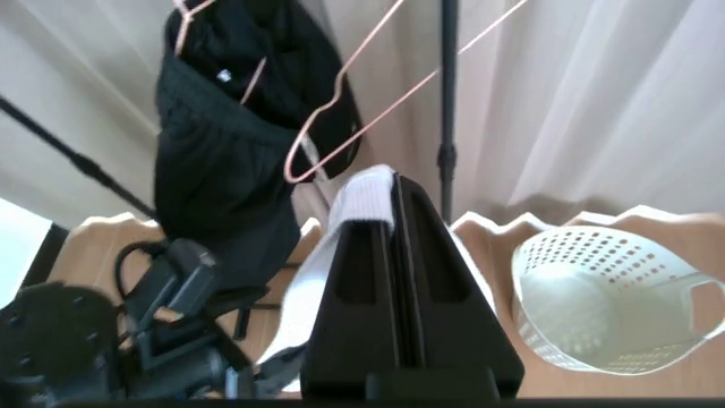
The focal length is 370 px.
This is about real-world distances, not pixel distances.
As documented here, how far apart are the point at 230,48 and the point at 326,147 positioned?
292mm

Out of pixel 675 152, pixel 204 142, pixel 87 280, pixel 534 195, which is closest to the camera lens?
pixel 204 142

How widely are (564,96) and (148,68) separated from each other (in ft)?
3.005

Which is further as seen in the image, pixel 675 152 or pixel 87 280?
pixel 87 280

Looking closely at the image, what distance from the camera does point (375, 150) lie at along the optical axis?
102.1 centimetres

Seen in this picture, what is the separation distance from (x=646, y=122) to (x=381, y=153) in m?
0.635

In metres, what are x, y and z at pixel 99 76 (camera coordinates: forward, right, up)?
(0.824, -0.595, 0.293)

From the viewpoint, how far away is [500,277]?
130.8 centimetres

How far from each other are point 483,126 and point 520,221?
56.1 cm

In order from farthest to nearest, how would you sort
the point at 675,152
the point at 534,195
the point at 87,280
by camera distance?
the point at 87,280 > the point at 534,195 > the point at 675,152

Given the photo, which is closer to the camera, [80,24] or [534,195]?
[80,24]

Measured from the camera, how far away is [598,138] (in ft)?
2.968

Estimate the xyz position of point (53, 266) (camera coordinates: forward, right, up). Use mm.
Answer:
(1674, -1420, -284)

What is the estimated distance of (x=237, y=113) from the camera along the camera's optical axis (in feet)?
1.618

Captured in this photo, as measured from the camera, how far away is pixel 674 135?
87.5 cm

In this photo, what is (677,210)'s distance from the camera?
1.200 metres

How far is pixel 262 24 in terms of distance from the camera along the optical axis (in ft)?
1.855

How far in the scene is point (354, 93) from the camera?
32.91 inches

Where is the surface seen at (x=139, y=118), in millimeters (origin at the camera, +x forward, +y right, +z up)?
(947, -576, 226)

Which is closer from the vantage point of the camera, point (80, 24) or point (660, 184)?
point (80, 24)

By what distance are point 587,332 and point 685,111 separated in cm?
69.0

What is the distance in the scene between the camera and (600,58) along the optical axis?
712 millimetres

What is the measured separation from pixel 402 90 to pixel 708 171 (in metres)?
0.911
